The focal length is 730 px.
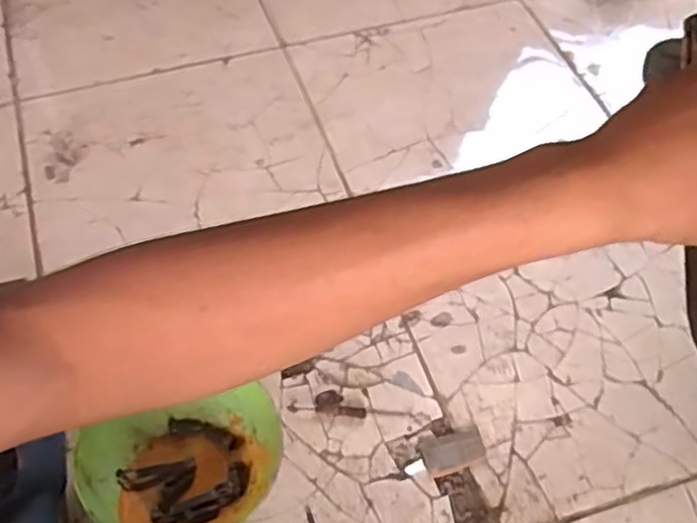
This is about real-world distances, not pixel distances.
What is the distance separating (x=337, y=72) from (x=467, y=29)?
0.21 meters

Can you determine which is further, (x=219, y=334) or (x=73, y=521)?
(x=73, y=521)

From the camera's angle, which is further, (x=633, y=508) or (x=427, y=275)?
(x=633, y=508)

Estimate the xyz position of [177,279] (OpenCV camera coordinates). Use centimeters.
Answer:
(-7.2, 0.8, 30.9)

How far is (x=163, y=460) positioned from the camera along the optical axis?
712mm

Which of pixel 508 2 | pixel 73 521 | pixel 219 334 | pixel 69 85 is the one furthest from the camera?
pixel 508 2

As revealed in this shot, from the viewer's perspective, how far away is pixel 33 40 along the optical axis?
1067mm

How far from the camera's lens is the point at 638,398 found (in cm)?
76.6

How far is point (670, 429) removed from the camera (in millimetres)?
743

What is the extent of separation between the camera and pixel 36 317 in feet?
0.99

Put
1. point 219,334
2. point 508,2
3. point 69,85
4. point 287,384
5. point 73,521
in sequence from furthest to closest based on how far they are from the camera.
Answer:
point 508,2 → point 69,85 → point 287,384 → point 73,521 → point 219,334

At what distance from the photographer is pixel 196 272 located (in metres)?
0.31

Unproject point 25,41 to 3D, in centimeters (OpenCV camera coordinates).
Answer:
(-46.3, -31.5, 106.7)

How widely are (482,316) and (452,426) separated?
139mm

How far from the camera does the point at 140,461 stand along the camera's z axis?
28.07 inches

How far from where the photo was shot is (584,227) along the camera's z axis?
304 millimetres

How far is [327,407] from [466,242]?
1.589ft

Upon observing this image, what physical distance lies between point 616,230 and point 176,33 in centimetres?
89.8

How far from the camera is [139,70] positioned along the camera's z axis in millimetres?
1040

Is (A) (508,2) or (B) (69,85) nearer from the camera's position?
(B) (69,85)

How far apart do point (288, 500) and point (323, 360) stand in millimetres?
159

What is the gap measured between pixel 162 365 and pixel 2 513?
405 mm

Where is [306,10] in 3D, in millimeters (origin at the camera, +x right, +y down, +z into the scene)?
(-62, -369, 1106)
